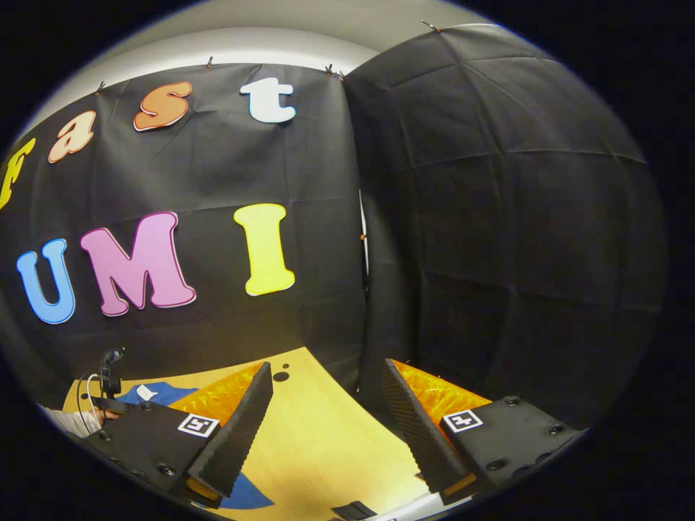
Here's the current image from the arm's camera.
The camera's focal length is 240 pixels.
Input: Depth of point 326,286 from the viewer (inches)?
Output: Close to 34.4 inches.
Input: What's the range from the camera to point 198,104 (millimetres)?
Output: About 512 millimetres from the camera.
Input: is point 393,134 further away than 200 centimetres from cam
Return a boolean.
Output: False
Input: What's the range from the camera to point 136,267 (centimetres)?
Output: It's about 47.5 centimetres away.
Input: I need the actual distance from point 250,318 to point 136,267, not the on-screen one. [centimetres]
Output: It's about 43.0 centimetres.
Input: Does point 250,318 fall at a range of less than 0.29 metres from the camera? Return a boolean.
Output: False
